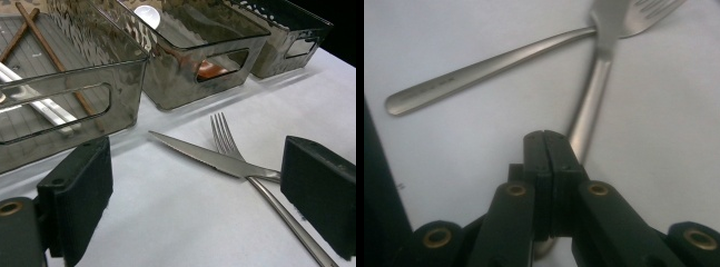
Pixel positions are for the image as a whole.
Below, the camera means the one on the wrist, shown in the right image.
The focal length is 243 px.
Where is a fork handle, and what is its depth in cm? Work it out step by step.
Pixel: (491, 69)
Opposite edges: (387, 109), (594, 27)
Size in pixels = √((594 - 387)² + (109 - 27)²) = 223 px
Physical size ≈ 12.5 cm
Depth = focal length × physical size / size in pixels = 243 × 12.5 / 223 = 13.6 cm
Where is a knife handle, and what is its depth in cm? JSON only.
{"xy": [591, 100], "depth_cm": 13.0}
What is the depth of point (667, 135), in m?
0.12
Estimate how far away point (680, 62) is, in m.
0.14
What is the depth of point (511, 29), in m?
0.15
